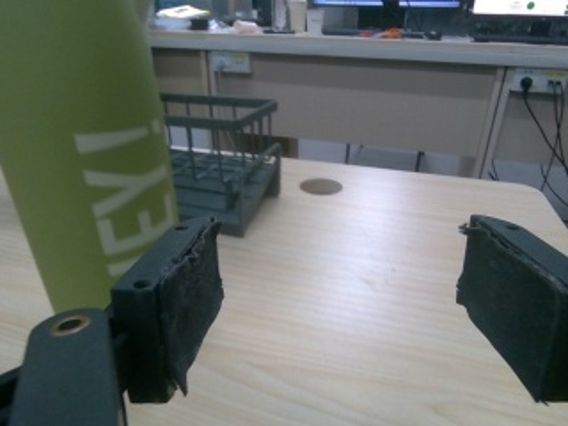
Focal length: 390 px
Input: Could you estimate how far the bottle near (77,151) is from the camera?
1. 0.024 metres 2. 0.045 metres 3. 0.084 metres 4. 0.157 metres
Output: 4
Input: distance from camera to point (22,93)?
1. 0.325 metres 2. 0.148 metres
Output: 2
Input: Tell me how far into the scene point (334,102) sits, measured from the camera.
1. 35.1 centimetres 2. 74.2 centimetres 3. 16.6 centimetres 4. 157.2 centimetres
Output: 4
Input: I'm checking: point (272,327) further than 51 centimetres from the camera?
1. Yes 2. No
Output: 2
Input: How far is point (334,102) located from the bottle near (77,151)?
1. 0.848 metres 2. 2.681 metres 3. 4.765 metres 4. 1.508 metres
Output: 4
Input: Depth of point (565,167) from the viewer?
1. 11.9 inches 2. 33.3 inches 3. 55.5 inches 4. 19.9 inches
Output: 3
